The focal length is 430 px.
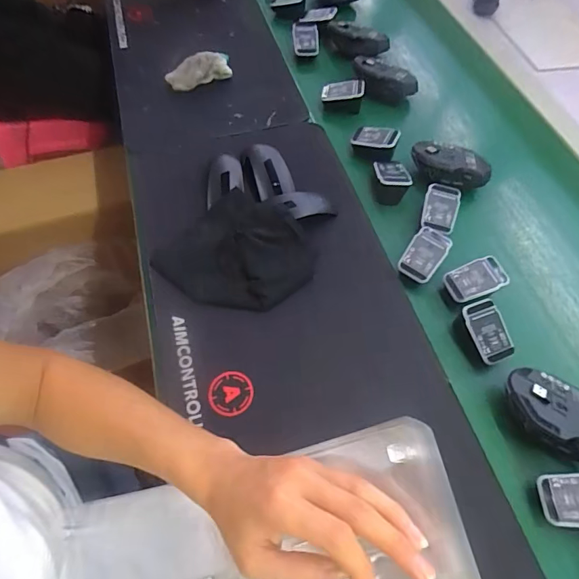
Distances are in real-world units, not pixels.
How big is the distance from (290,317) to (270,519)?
27.2 cm

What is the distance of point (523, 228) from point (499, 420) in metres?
0.280

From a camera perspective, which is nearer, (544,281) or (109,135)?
(544,281)

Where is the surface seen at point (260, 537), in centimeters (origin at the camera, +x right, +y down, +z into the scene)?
(-1.9, 16.1, 28.6)

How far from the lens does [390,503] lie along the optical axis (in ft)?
0.941

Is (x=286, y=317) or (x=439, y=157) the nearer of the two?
(x=286, y=317)

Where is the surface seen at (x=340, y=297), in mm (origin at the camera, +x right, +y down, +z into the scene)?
(61, 9, 519)

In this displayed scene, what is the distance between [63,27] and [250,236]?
910mm

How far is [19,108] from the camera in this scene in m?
1.056

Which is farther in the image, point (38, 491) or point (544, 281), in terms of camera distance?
point (544, 281)

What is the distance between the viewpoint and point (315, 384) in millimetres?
558

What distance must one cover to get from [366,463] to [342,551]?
0.216ft

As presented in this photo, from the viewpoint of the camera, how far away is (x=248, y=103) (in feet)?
2.319

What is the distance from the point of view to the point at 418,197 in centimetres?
59.1

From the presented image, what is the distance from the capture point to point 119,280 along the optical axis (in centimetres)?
100.9

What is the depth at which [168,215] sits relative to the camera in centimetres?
59.1

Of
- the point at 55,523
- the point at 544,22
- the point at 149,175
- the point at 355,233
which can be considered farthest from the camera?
the point at 544,22

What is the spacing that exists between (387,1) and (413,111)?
2.077 feet

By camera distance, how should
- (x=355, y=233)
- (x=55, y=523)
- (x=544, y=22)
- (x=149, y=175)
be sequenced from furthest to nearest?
(x=544, y=22)
(x=149, y=175)
(x=355, y=233)
(x=55, y=523)

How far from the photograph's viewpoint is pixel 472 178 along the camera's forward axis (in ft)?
1.970

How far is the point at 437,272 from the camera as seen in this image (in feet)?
1.770

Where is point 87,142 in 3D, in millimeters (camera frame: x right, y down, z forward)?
(-520, -378, 1083)

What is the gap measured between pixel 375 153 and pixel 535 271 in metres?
0.276
